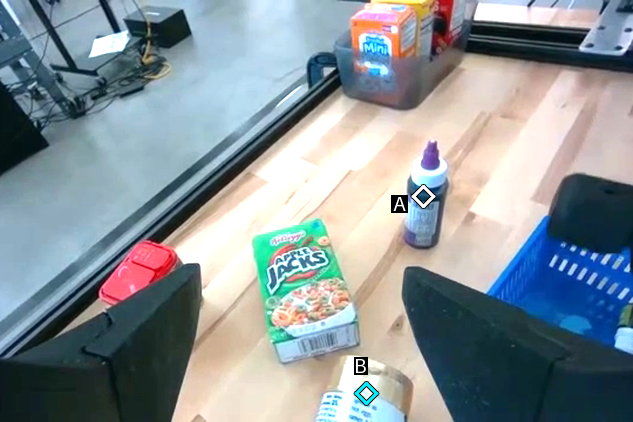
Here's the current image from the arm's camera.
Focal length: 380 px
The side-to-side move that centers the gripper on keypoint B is 2 inches to the right.
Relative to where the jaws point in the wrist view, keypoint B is 6 inches down.
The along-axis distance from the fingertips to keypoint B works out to 4 inches.
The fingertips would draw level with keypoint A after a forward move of 9 inches.
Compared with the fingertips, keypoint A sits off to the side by 5 inches to the right.
